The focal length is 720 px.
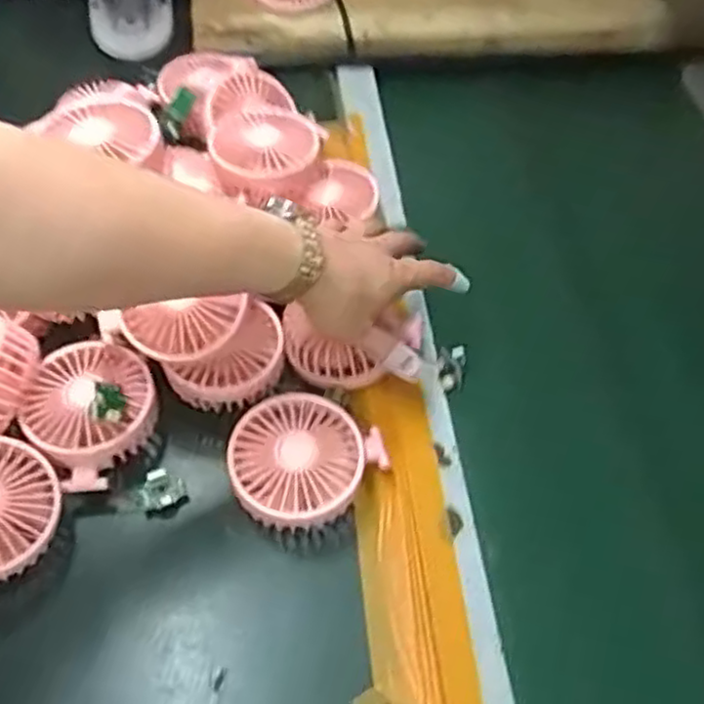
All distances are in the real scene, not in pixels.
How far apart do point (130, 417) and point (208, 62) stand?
375 mm

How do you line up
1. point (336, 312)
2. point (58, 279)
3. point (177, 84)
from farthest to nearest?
point (177, 84) → point (336, 312) → point (58, 279)

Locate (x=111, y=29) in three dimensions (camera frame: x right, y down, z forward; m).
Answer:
(-0.256, -0.343, 0.764)

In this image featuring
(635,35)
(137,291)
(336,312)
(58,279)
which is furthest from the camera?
(635,35)

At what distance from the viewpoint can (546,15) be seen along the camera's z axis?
75.7 centimetres

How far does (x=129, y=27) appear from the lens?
78.9cm

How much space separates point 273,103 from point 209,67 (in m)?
0.106

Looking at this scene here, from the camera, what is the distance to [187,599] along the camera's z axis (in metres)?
0.493

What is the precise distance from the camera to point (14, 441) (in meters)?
0.459

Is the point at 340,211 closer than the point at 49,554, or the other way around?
the point at 49,554

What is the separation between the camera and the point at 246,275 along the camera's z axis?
1.259 ft

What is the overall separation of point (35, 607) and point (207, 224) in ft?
0.900

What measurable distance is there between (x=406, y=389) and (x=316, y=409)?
3.12 inches

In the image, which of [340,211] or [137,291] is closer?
[137,291]

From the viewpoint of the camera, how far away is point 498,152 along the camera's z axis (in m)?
0.813

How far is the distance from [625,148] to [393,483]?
49.1cm

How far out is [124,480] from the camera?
492mm

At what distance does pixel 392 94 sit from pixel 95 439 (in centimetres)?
51.5

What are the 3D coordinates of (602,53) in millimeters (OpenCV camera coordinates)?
(274, -326, 783)

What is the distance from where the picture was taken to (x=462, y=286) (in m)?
0.528

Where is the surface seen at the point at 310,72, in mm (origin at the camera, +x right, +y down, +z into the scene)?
(-43, -295, 760)

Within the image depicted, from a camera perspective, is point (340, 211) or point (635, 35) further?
point (635, 35)

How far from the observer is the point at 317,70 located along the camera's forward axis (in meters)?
0.760
